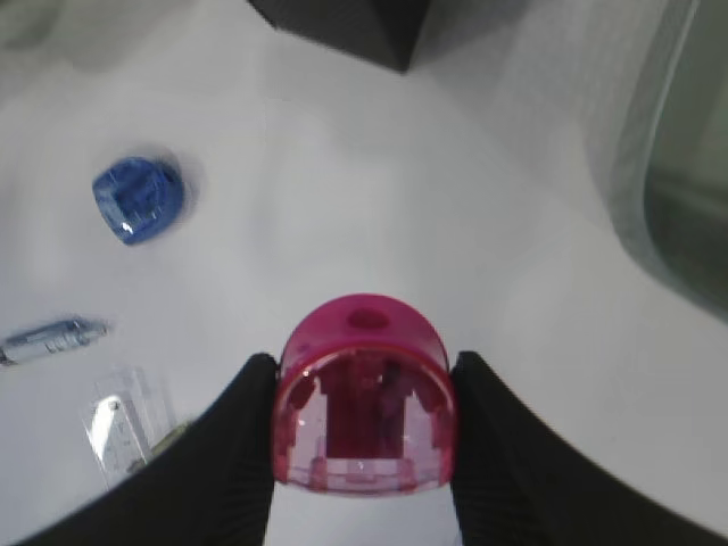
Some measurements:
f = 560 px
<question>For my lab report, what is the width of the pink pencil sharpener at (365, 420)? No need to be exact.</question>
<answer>About 3cm</answer>
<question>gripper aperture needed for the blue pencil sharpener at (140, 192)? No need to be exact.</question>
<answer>About 4cm</answer>
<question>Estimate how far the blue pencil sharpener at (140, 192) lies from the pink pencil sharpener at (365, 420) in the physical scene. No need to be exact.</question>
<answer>About 22cm</answer>
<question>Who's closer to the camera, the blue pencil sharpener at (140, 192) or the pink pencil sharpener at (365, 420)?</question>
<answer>The pink pencil sharpener</answer>
